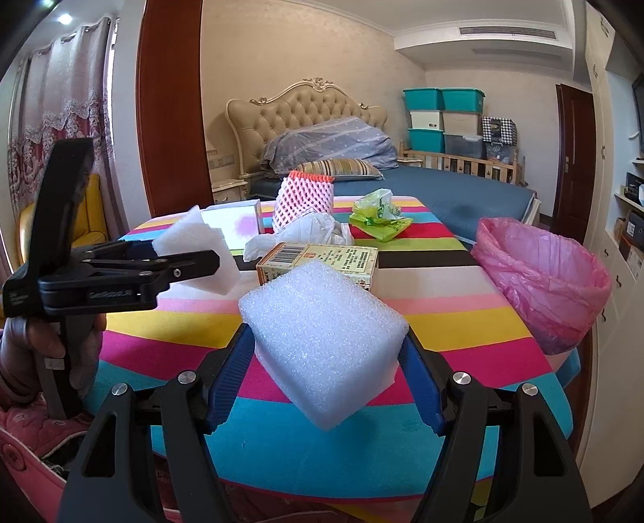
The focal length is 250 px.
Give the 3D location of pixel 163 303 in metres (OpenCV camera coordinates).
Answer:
(-0.191, 0.049, 0.253)

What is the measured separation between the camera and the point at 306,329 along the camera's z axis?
100mm

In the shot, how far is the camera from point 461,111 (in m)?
2.437

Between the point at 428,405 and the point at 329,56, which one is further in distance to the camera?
the point at 329,56

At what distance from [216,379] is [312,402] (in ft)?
0.118

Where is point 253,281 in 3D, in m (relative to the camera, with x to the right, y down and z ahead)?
(-0.080, 0.023, 0.284)

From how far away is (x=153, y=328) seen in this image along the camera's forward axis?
213mm

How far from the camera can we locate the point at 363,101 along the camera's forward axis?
2.621 m

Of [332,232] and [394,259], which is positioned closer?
[332,232]

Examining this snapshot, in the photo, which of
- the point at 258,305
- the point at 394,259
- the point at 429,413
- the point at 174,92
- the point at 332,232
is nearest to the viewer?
the point at 429,413

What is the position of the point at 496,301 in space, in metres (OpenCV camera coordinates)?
(0.179, 0.040, 0.208)

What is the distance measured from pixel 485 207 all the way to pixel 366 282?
108.5 cm

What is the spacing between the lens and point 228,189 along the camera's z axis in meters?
1.748

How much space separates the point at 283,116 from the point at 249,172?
25.16 inches

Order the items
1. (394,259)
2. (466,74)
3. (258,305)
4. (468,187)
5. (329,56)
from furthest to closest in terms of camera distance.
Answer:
(466,74) → (329,56) → (468,187) → (394,259) → (258,305)

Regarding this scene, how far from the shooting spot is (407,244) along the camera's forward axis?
13.40 inches

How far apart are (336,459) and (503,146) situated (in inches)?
134.97

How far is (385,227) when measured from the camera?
13.60 inches

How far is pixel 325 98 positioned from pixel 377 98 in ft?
3.107

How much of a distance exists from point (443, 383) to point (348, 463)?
81 millimetres

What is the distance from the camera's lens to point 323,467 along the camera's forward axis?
0.101m

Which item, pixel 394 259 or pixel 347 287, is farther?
pixel 394 259

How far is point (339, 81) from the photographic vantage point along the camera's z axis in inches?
91.59
